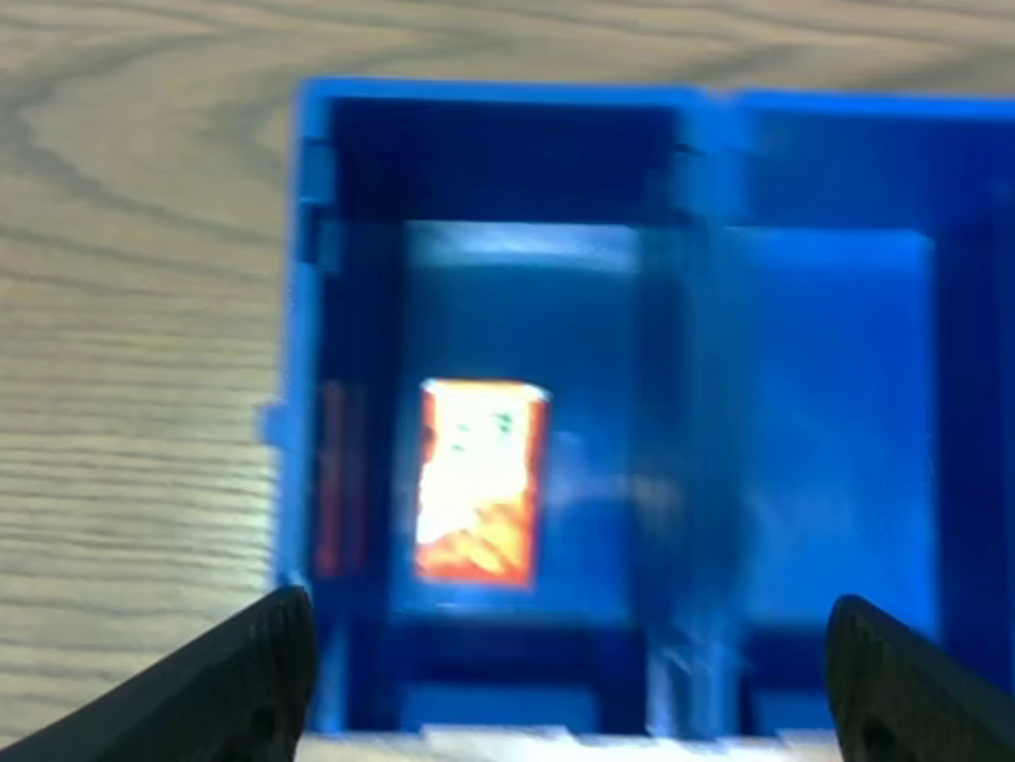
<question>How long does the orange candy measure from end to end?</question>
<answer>Approximately 65 mm.</answer>
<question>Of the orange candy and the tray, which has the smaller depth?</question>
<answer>The tray is the nearer one.</answer>
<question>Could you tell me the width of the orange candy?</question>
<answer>I'd estimate 39 mm.</answer>
